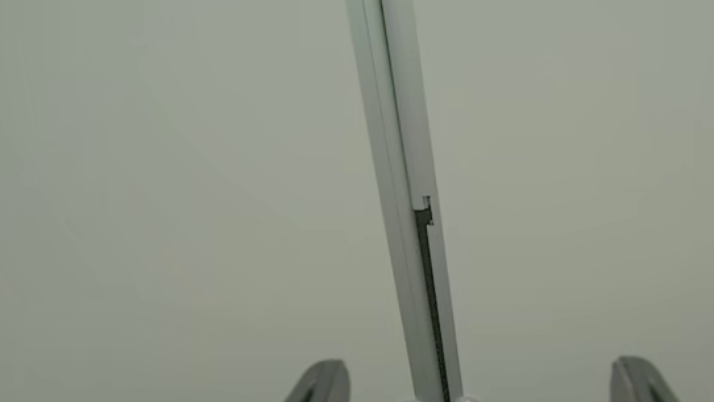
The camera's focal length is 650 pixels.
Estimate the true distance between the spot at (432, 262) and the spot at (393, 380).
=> About 0.168 m.
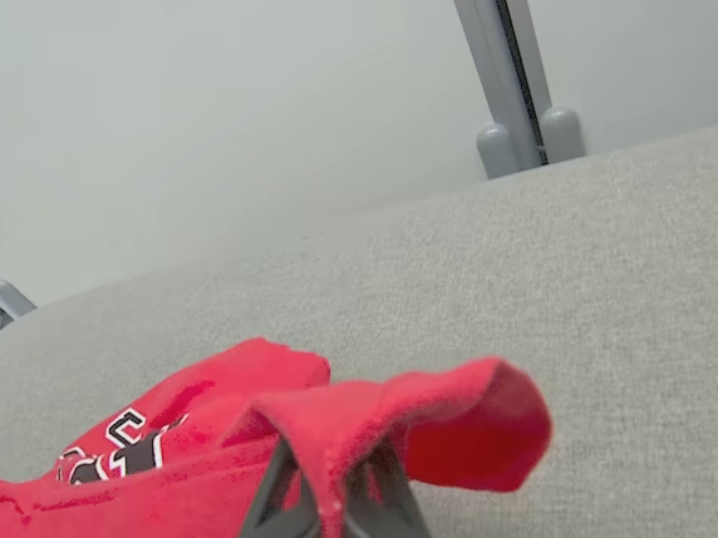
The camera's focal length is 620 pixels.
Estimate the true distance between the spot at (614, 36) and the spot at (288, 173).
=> About 0.410 m.
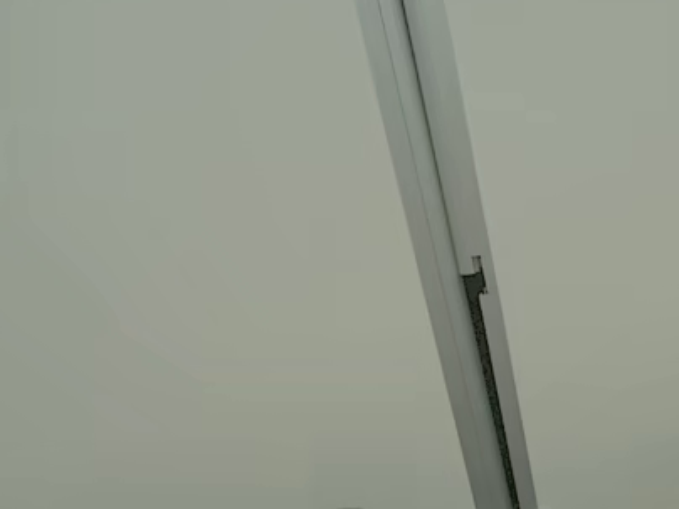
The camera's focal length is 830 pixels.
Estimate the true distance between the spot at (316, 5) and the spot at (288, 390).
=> About 0.341 m.
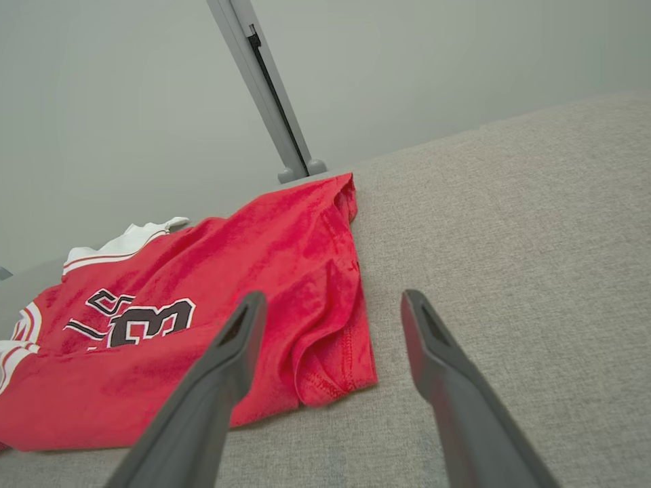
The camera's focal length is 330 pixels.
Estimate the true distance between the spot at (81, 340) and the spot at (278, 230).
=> About 0.196 m.
